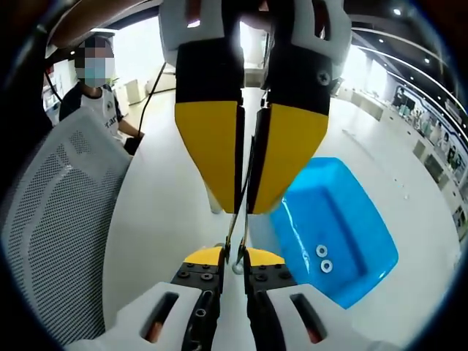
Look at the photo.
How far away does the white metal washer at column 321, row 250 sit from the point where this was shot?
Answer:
142 mm
